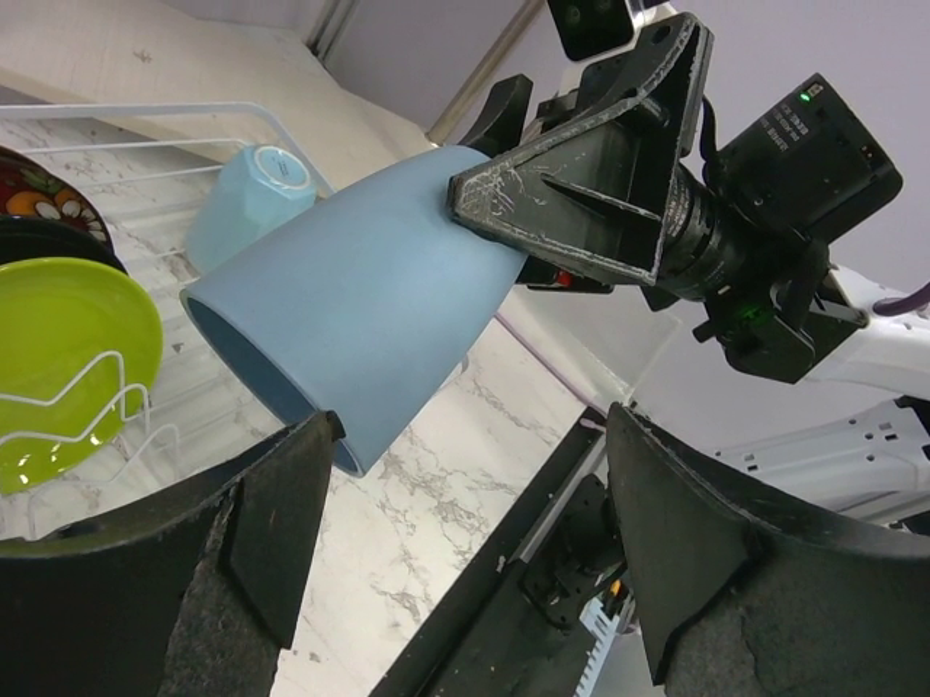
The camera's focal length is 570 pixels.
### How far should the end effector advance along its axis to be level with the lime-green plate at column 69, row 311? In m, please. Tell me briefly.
0.134 meters or so.

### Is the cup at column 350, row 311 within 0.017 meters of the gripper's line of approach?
no

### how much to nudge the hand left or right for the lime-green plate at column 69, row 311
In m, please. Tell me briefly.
About 0.221 meters to the left.

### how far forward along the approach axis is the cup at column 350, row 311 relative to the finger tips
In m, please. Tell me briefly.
Around 0.023 meters forward.

